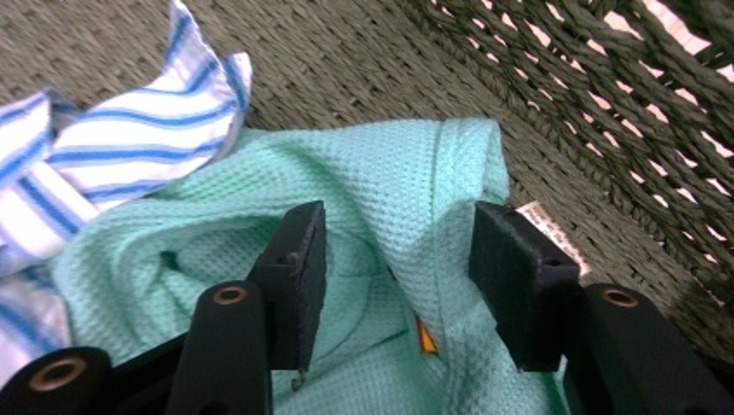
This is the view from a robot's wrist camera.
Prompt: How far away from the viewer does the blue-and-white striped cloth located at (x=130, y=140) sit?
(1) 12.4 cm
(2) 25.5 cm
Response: (1)

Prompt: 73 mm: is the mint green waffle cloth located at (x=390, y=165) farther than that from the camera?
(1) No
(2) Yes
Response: (2)

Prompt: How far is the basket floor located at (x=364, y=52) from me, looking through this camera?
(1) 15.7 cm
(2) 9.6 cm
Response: (1)

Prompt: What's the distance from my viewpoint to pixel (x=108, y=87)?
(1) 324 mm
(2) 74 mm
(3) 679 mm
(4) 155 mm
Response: (4)

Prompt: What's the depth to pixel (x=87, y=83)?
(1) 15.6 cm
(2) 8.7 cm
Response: (1)

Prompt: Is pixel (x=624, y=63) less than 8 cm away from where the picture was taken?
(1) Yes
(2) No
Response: (2)

